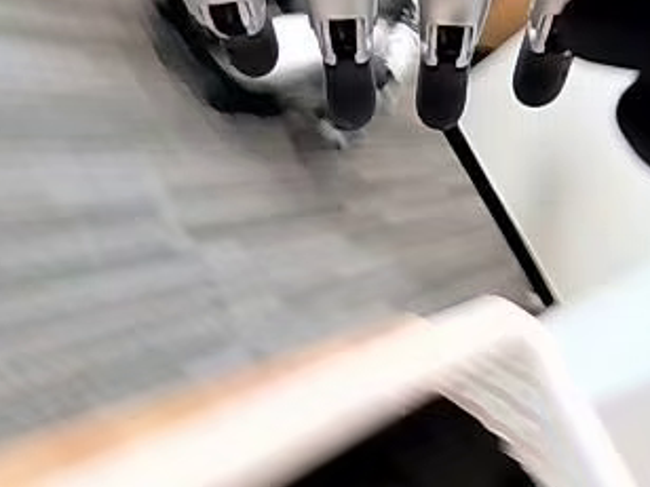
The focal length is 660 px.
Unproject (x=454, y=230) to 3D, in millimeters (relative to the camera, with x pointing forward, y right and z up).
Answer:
(1448, 291, 28)

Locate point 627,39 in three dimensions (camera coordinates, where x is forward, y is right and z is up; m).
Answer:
(0.058, 0.028, 0.019)

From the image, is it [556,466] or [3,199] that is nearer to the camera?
[556,466]

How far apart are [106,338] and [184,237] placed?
0.595 ft

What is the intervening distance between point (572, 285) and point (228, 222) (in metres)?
0.81

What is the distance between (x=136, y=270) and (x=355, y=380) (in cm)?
67.0

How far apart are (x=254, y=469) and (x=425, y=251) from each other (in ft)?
3.69

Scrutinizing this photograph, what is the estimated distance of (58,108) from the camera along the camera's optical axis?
90.1 centimetres

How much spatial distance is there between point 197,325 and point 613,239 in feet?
2.95

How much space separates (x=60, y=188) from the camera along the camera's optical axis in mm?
859

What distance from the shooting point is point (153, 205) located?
0.93 metres

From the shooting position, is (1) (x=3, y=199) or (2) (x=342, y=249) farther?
(2) (x=342, y=249)

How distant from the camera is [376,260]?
1192 millimetres

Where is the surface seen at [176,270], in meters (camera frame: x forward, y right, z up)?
(0.910, -0.192, -0.036)

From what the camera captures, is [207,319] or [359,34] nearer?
[359,34]

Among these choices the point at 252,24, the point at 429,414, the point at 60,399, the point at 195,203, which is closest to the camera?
the point at 252,24

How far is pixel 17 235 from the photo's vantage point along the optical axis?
2.630 ft

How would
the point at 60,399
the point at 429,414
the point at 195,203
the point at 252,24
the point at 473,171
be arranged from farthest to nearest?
1. the point at 473,171
2. the point at 195,203
3. the point at 60,399
4. the point at 429,414
5. the point at 252,24

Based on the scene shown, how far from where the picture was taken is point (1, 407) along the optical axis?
709 mm

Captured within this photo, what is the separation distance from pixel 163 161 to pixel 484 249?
0.82 metres

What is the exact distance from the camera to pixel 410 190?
1.39m

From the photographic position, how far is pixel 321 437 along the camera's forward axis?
238 mm

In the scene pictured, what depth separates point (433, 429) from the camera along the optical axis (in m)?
0.29
